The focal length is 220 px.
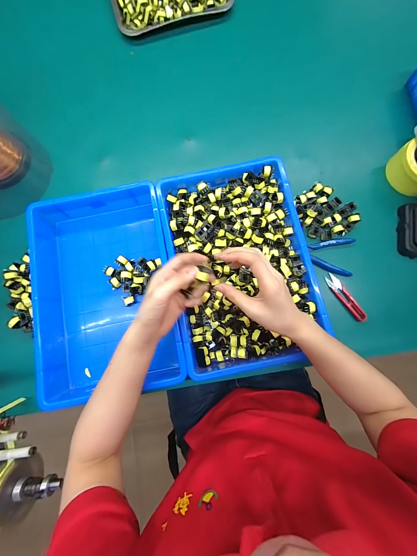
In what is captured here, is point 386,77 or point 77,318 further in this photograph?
point 386,77

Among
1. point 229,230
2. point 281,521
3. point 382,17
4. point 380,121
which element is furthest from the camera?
point 382,17

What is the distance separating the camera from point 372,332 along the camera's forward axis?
0.72 metres

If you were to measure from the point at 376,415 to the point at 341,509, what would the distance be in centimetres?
17.2

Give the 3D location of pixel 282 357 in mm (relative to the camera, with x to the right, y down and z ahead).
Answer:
(125, 134, 374)

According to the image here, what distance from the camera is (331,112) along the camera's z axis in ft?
1.67

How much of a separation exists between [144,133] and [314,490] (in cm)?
68.2

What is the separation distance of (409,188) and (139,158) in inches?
22.69

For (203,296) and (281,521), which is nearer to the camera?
(281,521)

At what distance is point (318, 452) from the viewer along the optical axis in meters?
0.27

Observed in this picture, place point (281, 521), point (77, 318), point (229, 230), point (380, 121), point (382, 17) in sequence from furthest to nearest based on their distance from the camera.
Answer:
point (382, 17)
point (380, 121)
point (77, 318)
point (229, 230)
point (281, 521)

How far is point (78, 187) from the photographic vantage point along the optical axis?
514 millimetres

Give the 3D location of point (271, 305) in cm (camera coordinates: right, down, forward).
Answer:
(7.8, 3.3, 27.3)

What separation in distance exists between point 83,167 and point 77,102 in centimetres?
14.1

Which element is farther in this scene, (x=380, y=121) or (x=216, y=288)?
(x=380, y=121)

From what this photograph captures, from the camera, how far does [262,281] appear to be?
269 millimetres

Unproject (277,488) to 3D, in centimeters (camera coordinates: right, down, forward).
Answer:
(7.3, 22.0, 23.3)

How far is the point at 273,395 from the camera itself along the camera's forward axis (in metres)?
0.47

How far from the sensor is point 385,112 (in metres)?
0.48

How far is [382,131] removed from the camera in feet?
1.57

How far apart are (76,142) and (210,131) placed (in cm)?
31.0

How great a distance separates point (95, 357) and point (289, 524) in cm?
37.2

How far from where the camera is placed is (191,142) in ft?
1.76
